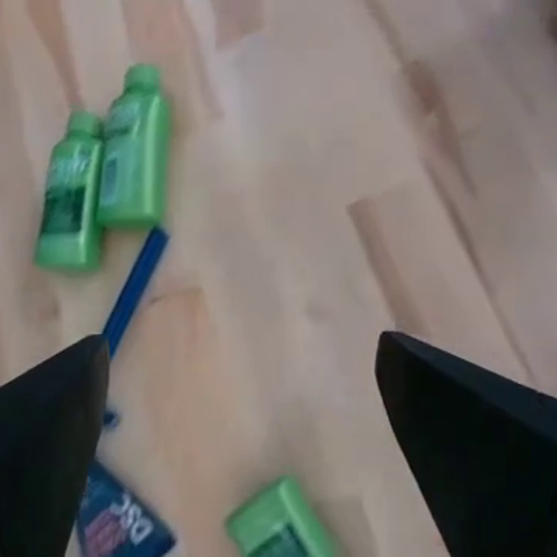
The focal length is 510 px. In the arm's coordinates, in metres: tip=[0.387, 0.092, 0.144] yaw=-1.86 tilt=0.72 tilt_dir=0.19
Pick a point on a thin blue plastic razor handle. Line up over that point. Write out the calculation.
Thin blue plastic razor handle: pixel (155, 242)
Where the gripper would land: (345, 390)
Error right in the image: about -0.098 m
Error up in the image: about 0.084 m
Image right, in the arm's axes = (cos(yaw), sin(yaw)) = (cos(-1.86), sin(-1.86)) = (-0.285, -0.958)
Image up, in the arm's axes = (-sin(yaw), cos(yaw)) = (0.958, -0.285)
Move = error right * image right + error up * image up = -0.098 * (-0.285, -0.958) + 0.084 * (0.958, -0.285) = (0.108, 0.070) m
Goal = tip + move = (0.387, 0.092) + (0.108, 0.070) = (0.495, 0.162) m
Length of the move = sqrt(0.108^2 + 0.070^2) = 0.129 m
Lined up before moving (within 0.02 m)? 0.129 >= 0.02, so no
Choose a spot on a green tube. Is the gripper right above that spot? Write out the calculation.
Green tube: pixel (70, 239)
Where the gripper would land: (345, 390)
Error right in the image: about -0.141 m
Error up in the image: about 0.083 m
Image right, in the arm's axes = (cos(yaw), sin(yaw)) = (cos(-1.86), sin(-1.86)) = (-0.285, -0.958)
Image up, in the arm's axes = (-sin(yaw), cos(yaw)) = (0.958, -0.285)
Move = error right * image right + error up * image up = -0.141 * (-0.285, -0.958) + 0.083 * (0.958, -0.285) = (0.120, 0.111) m
Goal = tip + move = (0.387, 0.092) + (0.120, 0.111) = (0.507, 0.203) m
Length of the move = sqrt(0.120^2 + 0.111^2) = 0.163 m
Lined up (within 0.02 m)? 0.163 >= 0.02, so no
